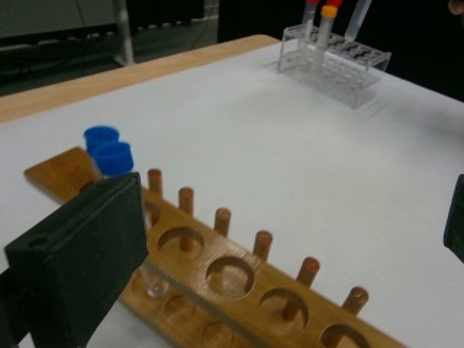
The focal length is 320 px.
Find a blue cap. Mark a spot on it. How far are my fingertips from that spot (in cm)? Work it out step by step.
Where the fingertips would meet: at (292, 195), depth ≈ 11.4 cm
Blue cap: at (112, 155), depth ≈ 15.3 cm
Ahead = object depth − fingertip depth = 15.3 − 11.4 = 3.9 cm
Right of the fingertips ≈ -8.4 cm
Down from the fingertips ≈ -1.7 cm
Total distance = √(ahead² + right² + down²) = √(3.9² + (-8.4)² + (-1.7)²) = 9.4 cm
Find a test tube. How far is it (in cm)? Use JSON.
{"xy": [328, 23], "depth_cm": 46.7}
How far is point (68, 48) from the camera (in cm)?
187.5
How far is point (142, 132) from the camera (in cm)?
36.7
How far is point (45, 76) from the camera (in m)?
1.605
